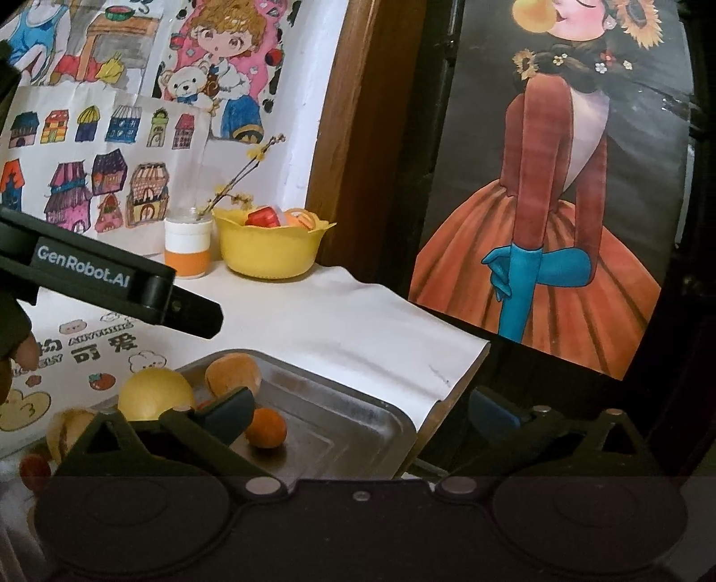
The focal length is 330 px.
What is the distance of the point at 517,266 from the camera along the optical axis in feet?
2.244

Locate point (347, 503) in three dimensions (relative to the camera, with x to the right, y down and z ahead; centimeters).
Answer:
(-0.2, 3.4, 5.1)

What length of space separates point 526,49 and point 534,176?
327 millimetres

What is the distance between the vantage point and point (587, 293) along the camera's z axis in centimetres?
61.5

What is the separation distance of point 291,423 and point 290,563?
21.5 centimetres

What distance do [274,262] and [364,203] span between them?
0.287 metres

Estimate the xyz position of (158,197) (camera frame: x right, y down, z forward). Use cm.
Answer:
(-32.6, -17.9, 44.9)

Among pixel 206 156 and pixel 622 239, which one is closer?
pixel 206 156

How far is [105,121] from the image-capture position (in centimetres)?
31.0

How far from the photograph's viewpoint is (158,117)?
0.387 meters

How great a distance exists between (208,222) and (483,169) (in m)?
0.574

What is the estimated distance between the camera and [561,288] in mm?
644

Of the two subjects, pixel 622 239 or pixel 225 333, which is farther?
pixel 622 239

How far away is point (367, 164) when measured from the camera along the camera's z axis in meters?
0.663

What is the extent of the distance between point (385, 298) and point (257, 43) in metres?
0.542

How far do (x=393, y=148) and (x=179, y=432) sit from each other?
77.0 cm

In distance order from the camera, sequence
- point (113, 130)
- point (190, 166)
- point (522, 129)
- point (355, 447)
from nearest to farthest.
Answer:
point (355, 447) < point (113, 130) < point (190, 166) < point (522, 129)

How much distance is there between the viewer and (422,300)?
0.826m

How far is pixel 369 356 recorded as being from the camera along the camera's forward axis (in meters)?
0.379

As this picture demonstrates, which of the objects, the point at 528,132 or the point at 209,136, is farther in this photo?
the point at 528,132

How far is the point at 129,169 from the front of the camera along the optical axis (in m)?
0.380

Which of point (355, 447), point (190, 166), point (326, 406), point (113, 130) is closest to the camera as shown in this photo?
point (355, 447)

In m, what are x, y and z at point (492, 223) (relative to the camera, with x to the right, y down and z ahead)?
(0.293, -0.189, 0.689)
